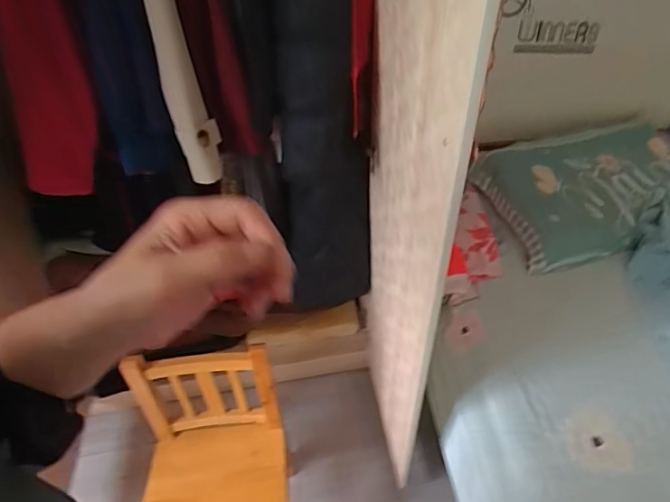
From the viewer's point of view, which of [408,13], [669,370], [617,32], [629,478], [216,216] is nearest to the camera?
[216,216]

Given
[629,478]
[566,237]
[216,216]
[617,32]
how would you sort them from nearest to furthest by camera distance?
1. [216,216]
2. [629,478]
3. [566,237]
4. [617,32]

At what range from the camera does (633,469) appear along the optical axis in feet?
2.964

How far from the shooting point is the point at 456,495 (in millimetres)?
965

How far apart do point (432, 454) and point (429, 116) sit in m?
1.048

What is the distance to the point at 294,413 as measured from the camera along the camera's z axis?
1.448m

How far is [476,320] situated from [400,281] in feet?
1.157

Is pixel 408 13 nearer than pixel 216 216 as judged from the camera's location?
No

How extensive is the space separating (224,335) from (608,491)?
0.986m

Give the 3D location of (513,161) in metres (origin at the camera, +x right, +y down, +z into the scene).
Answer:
(0.469, -0.236, 1.312)

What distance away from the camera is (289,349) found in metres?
1.472

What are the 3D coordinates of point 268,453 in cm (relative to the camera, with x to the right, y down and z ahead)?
(-13.2, 42.5, 110.9)

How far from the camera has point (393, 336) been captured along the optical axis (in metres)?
0.992

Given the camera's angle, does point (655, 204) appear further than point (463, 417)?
Yes

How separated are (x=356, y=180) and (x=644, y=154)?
2.989 ft

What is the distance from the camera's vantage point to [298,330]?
1.461m

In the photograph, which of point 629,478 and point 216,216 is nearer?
point 216,216

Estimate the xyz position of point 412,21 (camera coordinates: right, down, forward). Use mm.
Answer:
(92, -268, 600)

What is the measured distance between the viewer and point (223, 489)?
1079 mm

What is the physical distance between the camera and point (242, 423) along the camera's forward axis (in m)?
1.138

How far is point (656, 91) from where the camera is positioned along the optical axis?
4.989 ft

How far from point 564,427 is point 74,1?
1.114 metres

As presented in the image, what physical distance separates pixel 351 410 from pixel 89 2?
1059 millimetres
